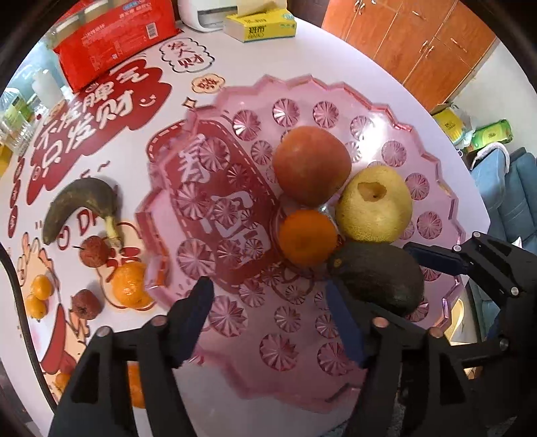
Cutting a strip off one side of this photo to lose the tangerine at (306,235) but keep the dark banana, which side should I cut, right or left?
a) left
b) right
b) right

Would shifting the dark banana a little to the right in the picture bring it closer to the tangerine at (306,235) there?
a) yes
b) no
a) yes

